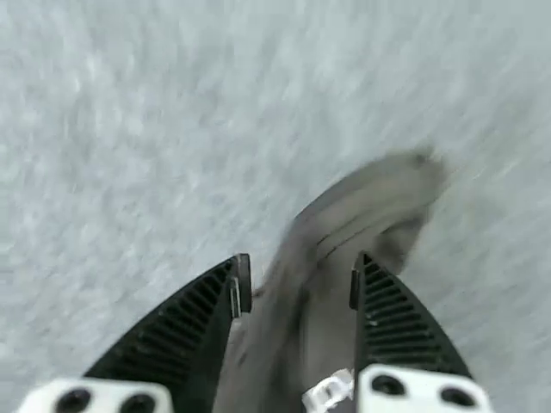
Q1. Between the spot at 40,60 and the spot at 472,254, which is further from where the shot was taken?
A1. The spot at 472,254

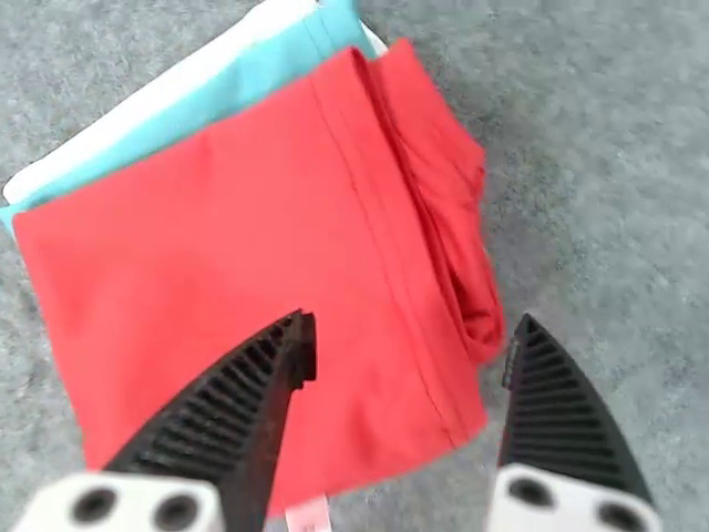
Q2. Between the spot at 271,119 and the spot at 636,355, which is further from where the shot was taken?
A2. The spot at 636,355

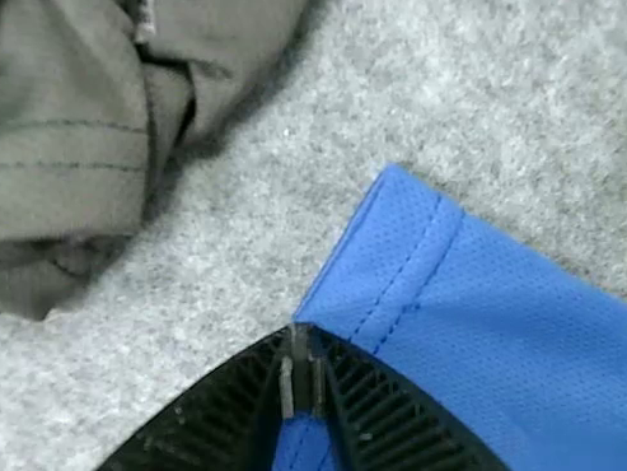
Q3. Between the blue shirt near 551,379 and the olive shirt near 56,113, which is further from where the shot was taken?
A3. The blue shirt

